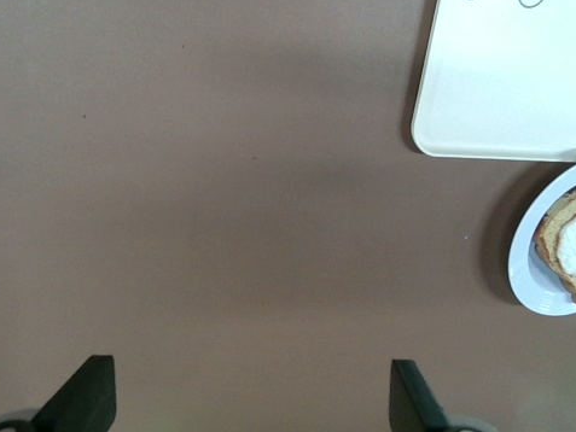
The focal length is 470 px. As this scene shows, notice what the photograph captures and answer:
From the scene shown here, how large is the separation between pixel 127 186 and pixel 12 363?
0.758 ft

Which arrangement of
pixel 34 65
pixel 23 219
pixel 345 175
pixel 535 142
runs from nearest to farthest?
pixel 34 65 → pixel 23 219 → pixel 345 175 → pixel 535 142

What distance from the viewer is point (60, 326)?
47.9 cm

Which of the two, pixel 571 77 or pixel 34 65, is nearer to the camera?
pixel 34 65

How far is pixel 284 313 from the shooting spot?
0.540m

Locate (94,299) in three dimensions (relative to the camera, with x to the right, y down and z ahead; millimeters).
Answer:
(-197, 86, 476)

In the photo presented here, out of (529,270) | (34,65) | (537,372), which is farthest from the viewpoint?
(537,372)

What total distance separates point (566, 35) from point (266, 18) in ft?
1.042

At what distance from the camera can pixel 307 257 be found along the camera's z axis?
517 millimetres

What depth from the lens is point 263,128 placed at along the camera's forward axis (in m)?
0.446

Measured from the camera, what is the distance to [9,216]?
0.422 m

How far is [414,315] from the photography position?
1.936 feet

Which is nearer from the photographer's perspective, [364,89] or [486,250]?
[364,89]

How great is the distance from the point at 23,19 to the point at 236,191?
0.230 metres

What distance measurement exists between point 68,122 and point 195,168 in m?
0.117

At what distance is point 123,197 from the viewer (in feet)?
1.446

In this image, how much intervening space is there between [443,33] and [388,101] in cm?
8.3

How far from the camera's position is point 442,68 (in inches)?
18.21

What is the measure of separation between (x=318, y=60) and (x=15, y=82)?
0.262 meters

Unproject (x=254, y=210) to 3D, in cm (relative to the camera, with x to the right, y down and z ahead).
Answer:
(-3.5, -0.6, 47.9)

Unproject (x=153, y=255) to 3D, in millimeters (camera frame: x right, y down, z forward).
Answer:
(-135, 40, 472)

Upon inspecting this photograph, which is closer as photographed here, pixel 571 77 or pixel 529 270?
pixel 571 77

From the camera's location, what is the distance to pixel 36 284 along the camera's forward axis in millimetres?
455
